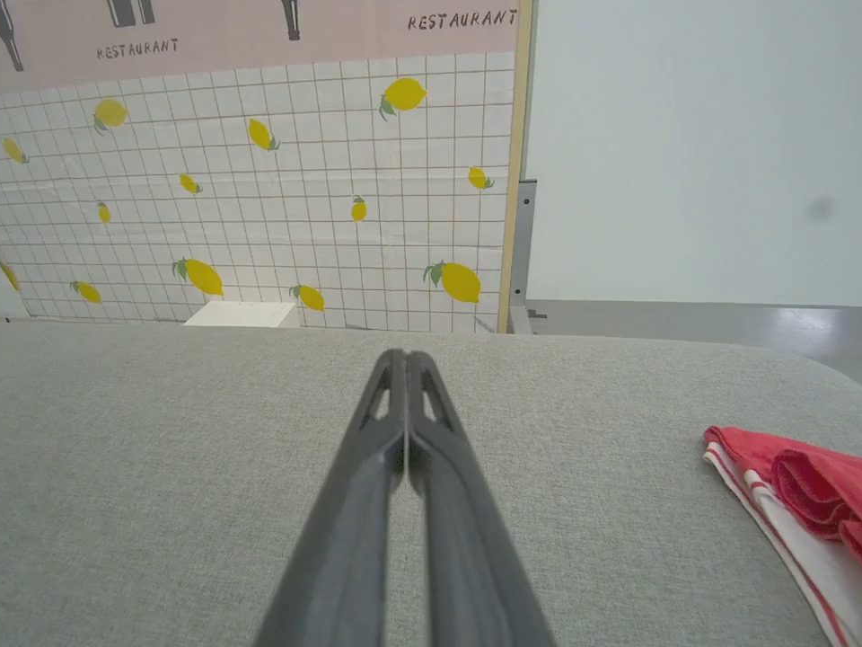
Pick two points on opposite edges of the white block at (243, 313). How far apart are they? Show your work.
True size: about 23.9 cm
Edges: (196, 313), (297, 315)
Size in pixels = sqrt((297 - 196)^2 + (315 - 313)^2) = 101 px
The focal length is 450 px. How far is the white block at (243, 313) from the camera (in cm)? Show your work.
Depth = focal length * true size / size in pixels = 450 * 23.9 / 101 = 106.5 cm
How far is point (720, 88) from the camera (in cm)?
82.1
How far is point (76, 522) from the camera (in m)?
0.260
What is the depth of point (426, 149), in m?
0.814
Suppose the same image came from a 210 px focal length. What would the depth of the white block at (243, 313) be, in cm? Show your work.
Depth = focal length * true size / size in pixels = 210 * 23.9 / 101 = 49.7 cm
